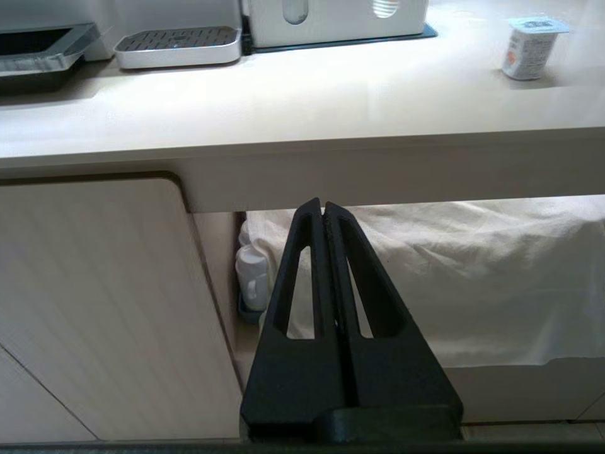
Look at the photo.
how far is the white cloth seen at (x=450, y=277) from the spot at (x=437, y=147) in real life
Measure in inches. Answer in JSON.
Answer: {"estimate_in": 15.3}
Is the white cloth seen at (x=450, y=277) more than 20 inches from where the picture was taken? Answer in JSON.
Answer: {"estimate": true}
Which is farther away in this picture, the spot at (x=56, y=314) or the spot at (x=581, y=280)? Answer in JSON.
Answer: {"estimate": "spot at (x=581, y=280)"}
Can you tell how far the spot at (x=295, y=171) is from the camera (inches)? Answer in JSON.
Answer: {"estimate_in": 18.8}
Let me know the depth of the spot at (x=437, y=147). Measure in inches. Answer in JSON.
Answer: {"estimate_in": 18.2}
